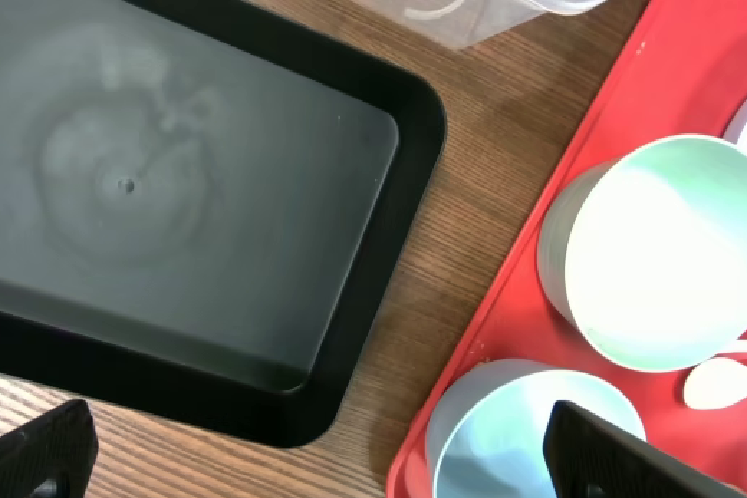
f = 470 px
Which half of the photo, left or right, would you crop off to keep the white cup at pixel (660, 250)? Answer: left
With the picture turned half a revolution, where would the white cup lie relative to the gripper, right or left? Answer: left
